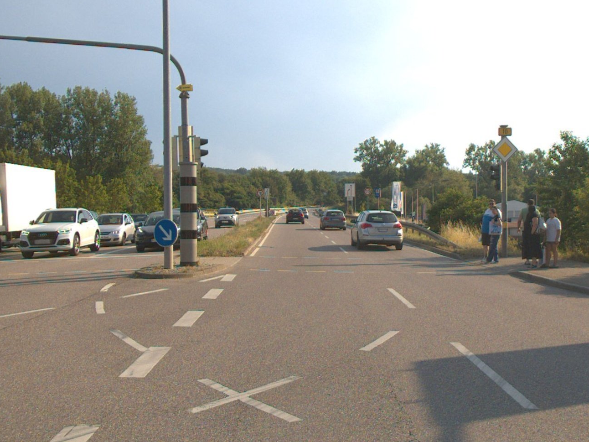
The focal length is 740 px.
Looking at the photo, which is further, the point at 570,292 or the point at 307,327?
the point at 570,292

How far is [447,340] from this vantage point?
8.73 meters

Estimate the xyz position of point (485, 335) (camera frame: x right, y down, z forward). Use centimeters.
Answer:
(240, 137, 920)

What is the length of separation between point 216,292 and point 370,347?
5.70m

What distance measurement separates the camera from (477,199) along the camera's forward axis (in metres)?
41.5

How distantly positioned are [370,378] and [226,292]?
7.05 m

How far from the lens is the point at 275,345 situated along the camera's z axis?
27.5 ft

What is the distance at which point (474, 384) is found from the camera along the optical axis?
6.48 metres

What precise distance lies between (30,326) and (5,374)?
114 inches

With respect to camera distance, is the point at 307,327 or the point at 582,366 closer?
the point at 582,366

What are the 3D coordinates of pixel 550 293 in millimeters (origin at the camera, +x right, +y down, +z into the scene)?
(4824, 1297, 13775)

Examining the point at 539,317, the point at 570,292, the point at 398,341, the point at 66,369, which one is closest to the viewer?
the point at 66,369

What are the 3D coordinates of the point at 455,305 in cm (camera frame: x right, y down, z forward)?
(261, 131, 1186)

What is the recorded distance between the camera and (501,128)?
23611mm

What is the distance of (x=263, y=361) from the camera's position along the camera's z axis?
752 cm

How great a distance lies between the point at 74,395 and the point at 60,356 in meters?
1.72

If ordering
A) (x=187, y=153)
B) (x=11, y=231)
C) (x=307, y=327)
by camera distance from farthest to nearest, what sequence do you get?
(x=11, y=231)
(x=187, y=153)
(x=307, y=327)

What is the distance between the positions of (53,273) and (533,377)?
1416 centimetres

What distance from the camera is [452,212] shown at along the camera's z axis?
137 feet

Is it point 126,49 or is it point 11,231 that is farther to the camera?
point 11,231

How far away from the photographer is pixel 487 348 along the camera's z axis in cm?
811

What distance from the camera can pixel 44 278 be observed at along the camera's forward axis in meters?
16.9

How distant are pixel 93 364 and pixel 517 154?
18792 mm
